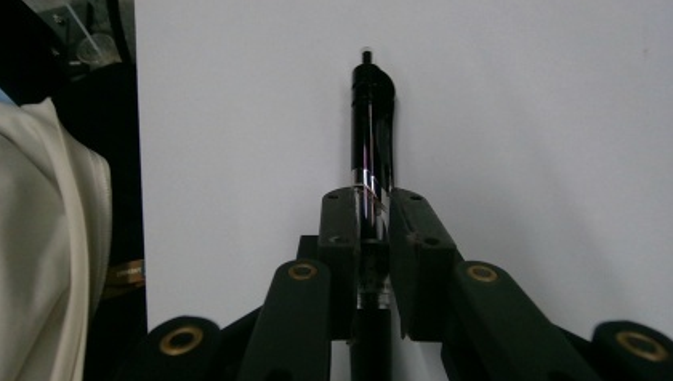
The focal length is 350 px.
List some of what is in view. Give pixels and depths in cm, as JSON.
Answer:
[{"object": "pale sleeve", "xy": [44, 239], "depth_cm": 19.1}, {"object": "black pen", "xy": [370, 119], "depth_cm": 10.6}]

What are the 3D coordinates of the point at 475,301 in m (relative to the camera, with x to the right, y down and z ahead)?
(0.024, 0.019, 0.060)

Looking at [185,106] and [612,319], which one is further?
[185,106]

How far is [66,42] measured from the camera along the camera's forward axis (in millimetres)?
1132

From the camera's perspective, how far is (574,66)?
13.6 centimetres

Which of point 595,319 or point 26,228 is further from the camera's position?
point 26,228

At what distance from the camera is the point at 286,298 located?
0.061 m

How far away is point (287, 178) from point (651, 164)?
0.414 feet

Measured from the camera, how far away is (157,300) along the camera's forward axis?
0.114 m

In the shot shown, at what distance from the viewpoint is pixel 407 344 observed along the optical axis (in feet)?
0.277

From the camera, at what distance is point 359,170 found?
0.100 m

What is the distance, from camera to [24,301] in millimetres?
170

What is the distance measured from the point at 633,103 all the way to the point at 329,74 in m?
0.115

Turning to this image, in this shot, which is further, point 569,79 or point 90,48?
point 90,48

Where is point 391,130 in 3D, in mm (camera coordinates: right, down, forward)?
(19, -21, 119)

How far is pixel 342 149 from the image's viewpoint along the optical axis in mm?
129

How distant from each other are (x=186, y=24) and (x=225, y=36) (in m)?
0.021
